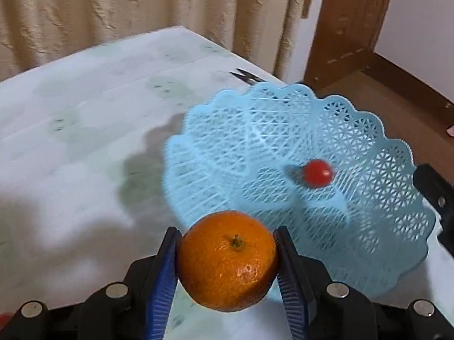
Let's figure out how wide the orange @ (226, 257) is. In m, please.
The real-world width of the orange @ (226, 257) is close to 0.035 metres.
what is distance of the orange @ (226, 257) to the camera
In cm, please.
From where the picture was taken, the orange @ (226, 257) is about 9.3 centimetres away.
